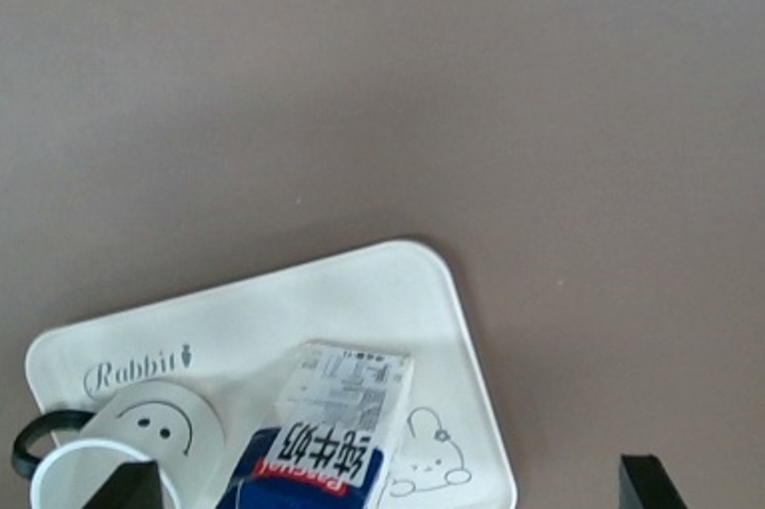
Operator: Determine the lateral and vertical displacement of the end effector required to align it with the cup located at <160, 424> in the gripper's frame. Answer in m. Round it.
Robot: left by 0.16 metres; down by 0.13 metres
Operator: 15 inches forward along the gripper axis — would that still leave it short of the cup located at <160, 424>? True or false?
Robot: false
